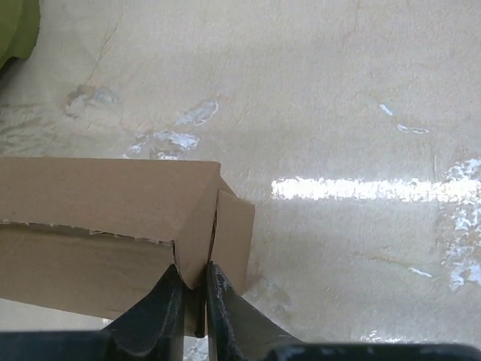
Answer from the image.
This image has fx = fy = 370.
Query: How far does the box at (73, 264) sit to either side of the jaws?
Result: Left: 5.4 centimetres
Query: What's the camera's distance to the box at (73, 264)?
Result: Roughly 16.0 centimetres
